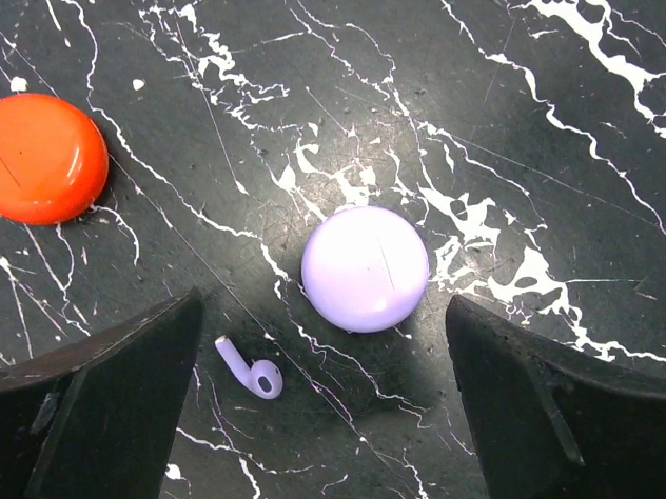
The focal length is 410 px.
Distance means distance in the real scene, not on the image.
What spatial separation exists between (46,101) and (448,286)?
0.17 meters

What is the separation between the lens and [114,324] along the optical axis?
0.552 feet

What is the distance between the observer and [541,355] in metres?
0.09

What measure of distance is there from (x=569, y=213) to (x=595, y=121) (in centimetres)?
4.2

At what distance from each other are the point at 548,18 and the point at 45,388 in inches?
8.71

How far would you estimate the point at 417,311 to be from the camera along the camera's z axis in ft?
0.58

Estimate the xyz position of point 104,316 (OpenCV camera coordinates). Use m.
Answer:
(-0.094, 0.028, 0.168)

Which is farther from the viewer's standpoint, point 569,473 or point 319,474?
point 319,474

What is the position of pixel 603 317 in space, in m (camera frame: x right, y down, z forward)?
(0.118, 0.030, 0.180)

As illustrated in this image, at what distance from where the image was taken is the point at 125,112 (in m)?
0.17

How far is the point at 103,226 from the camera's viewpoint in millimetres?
169

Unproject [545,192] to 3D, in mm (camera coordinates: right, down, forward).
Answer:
(92, -25, 180)

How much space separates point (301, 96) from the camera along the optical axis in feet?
0.57

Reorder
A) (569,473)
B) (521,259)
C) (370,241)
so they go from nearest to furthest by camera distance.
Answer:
(569,473), (370,241), (521,259)

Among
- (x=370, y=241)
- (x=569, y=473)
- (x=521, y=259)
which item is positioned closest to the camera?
(x=569, y=473)

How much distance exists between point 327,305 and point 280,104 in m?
0.09

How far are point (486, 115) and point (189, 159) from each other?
0.420 ft

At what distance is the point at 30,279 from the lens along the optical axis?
167 mm

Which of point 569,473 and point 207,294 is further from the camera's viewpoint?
point 207,294

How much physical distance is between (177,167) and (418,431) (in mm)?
151

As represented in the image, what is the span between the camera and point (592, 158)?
0.18 m

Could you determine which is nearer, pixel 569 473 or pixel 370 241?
pixel 569 473

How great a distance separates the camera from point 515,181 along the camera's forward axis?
0.18 meters
